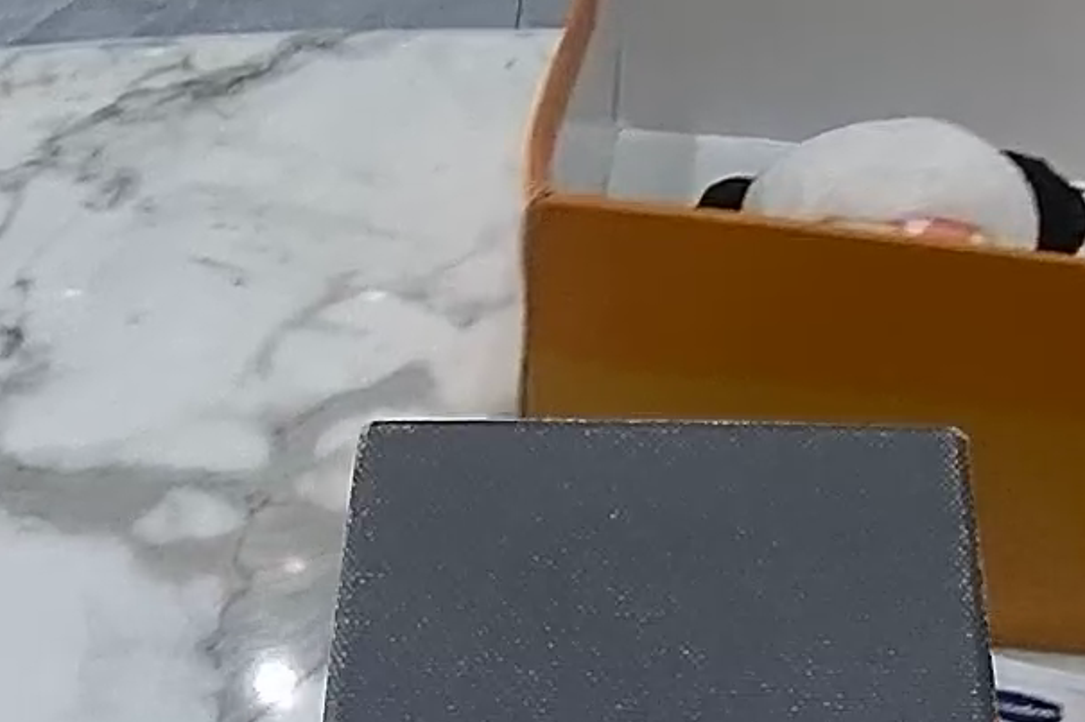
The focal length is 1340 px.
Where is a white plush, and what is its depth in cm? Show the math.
Pixel: (872, 171)
Opposite edges: (779, 159), (1030, 190)
Apparent size = sqrt((1030 - 779)**2 + (190 - 159)**2) = 253 px
Real size ~ 6.9 cm
Distance from the camera = focal length * real size / apparent size = 1340 * 6.9 / 253 = 36.5 cm
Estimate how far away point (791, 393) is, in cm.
26.4
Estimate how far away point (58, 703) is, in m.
0.29
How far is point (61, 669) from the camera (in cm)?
29.6
